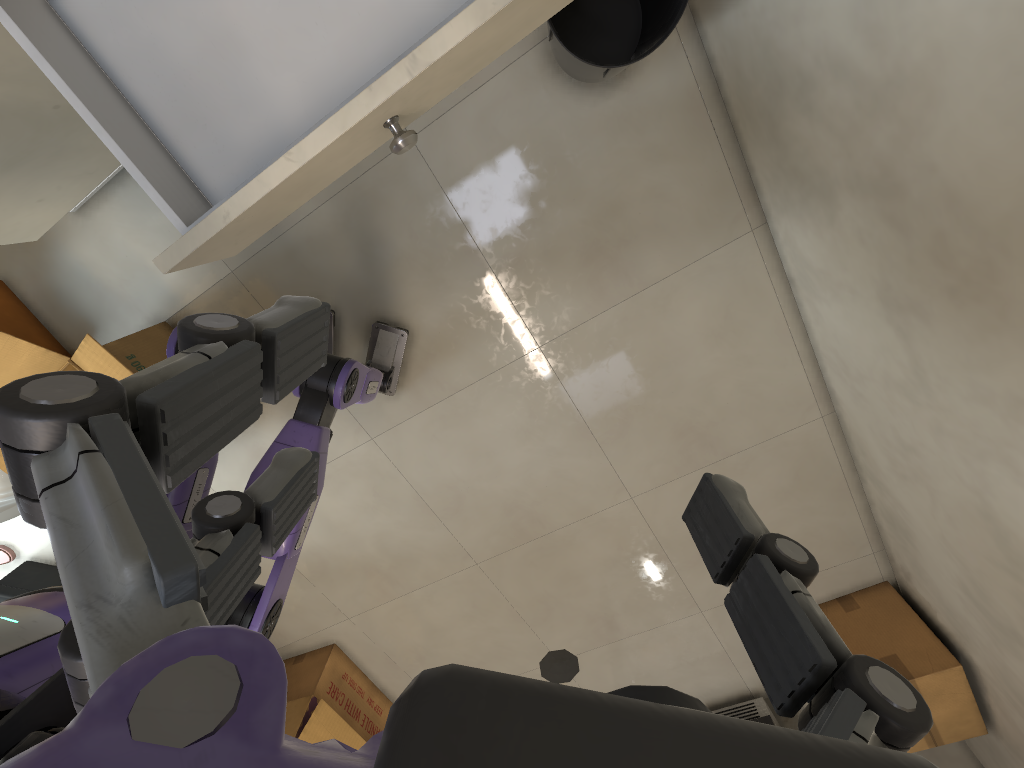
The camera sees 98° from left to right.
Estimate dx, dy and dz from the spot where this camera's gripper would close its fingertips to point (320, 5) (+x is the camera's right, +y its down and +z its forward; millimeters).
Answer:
(-202, -422, 320)

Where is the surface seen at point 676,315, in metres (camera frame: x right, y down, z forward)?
(0.438, -0.182, 1.194)

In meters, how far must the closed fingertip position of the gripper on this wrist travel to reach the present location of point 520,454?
1.262

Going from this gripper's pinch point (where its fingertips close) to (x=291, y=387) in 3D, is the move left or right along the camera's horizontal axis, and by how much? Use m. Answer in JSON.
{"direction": "left", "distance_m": 0.059}

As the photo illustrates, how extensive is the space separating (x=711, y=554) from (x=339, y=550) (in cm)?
170.1

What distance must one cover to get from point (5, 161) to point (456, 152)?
79.7 centimetres

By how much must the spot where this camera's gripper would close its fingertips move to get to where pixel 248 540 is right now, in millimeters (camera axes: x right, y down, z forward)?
(-70, 18, -35)

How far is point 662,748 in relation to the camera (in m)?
0.021

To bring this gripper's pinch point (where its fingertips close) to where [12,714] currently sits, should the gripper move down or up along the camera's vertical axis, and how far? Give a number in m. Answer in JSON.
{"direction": "down", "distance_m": 0.200}

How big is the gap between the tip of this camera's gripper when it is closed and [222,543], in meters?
0.085

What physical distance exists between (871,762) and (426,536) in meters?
1.646

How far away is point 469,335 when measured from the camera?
1242mm

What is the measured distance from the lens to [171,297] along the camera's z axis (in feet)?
4.048

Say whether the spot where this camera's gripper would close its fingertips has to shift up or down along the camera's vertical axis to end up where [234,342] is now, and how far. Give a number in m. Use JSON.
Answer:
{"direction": "up", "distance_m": 0.032}

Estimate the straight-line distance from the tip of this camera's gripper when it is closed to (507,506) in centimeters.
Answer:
138.7

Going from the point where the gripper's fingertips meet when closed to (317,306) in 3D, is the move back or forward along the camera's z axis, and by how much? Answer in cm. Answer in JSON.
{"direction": "back", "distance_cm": 2.6}

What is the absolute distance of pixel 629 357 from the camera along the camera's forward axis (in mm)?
1249

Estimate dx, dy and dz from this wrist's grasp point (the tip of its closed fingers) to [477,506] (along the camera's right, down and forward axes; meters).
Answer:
(-0.115, 0.384, 1.339)

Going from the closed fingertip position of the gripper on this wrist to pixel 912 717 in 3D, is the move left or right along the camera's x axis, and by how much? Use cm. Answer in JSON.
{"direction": "right", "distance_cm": 7.5}

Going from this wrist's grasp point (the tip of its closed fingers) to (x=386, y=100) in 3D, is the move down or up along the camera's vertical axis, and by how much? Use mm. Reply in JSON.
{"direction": "up", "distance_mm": 290}
